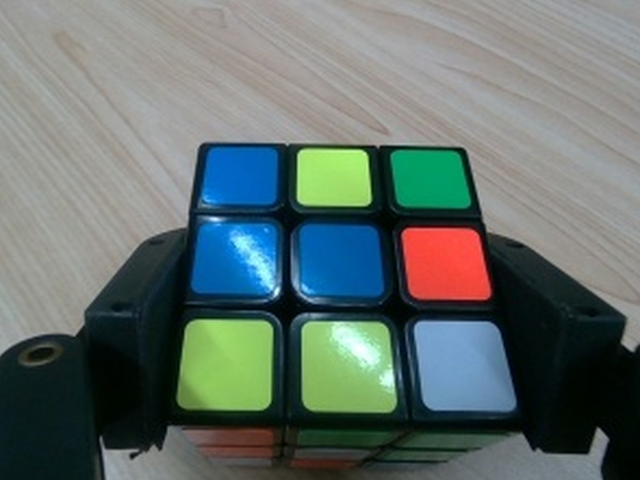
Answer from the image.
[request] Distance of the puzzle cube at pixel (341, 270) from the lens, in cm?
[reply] About 7.6cm.
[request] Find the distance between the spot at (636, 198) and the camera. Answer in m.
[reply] About 0.173m.
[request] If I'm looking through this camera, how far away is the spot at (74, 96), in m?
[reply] About 0.183m.
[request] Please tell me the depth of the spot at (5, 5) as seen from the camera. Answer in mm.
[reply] About 210mm.
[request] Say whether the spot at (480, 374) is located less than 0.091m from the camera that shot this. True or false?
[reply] True.
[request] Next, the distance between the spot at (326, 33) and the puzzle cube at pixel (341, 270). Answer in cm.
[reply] About 16.6cm.
